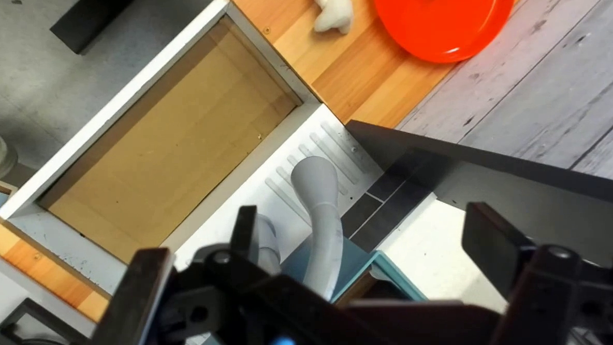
Measured from the camera, the spot at [92, 202] is 0.483 m away.
Measured from the camera, the spout located at [314, 181] is 0.296 m away.
Measured from the camera, the spot at [119, 216] is 0.497 m away.
Measured from the camera, the spot at [573, 163] is 0.239 m away.
